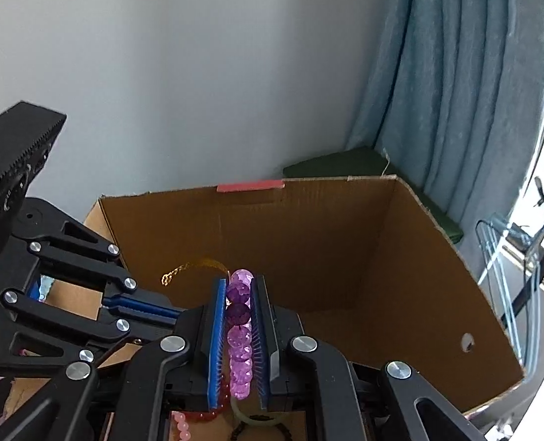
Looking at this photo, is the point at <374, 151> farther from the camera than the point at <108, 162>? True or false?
true
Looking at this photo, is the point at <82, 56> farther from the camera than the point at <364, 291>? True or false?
true
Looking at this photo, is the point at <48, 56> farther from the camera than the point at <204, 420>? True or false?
true
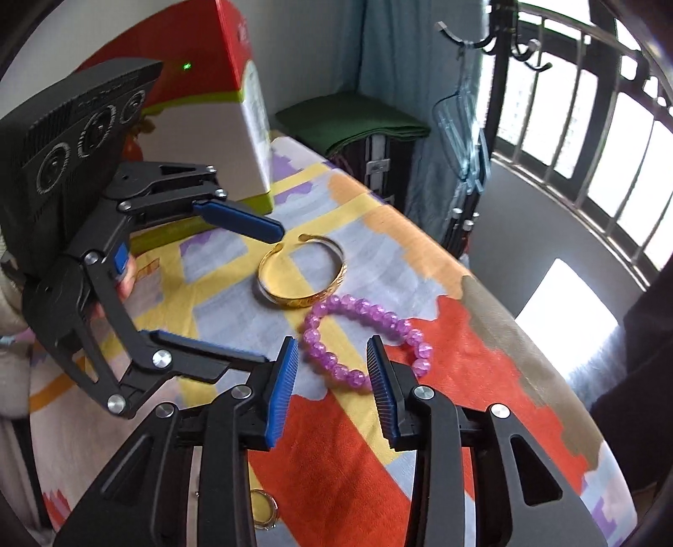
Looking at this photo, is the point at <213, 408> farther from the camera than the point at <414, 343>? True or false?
false
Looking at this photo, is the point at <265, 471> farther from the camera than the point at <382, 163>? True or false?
false
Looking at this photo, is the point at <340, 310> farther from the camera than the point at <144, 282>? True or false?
false
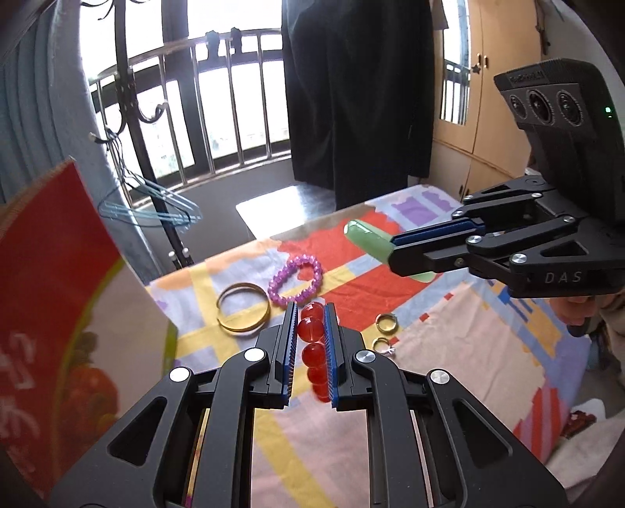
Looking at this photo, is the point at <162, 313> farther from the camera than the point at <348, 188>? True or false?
false
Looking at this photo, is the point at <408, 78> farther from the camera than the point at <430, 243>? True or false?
true
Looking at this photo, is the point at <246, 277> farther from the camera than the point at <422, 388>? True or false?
true
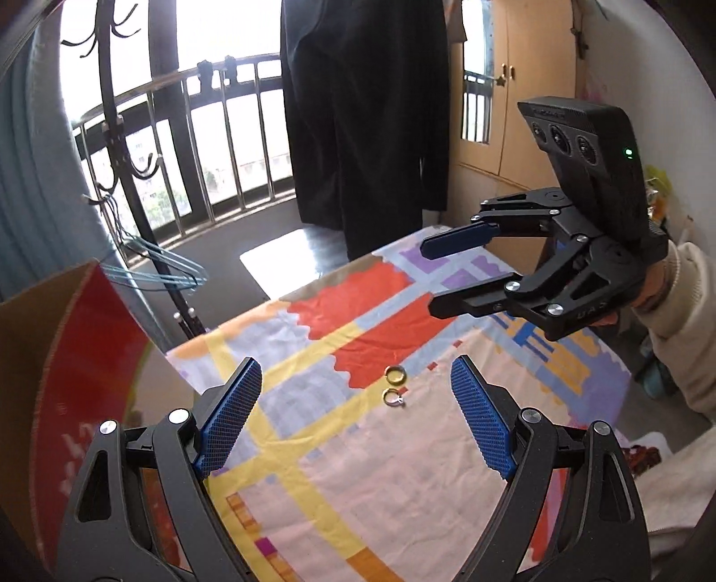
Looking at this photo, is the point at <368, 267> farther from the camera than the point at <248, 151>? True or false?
false
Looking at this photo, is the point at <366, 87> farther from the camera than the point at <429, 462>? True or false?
true
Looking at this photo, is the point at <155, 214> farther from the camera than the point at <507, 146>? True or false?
false
